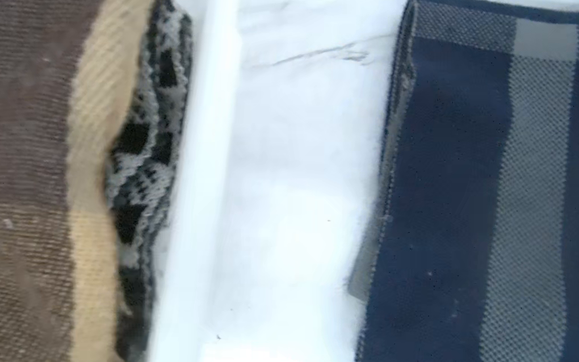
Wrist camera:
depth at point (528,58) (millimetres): 252
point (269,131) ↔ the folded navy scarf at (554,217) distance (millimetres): 157
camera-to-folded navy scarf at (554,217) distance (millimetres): 235
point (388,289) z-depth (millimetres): 217
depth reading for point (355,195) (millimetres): 250
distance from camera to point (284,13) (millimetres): 271
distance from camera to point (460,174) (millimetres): 236
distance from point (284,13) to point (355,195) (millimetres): 127
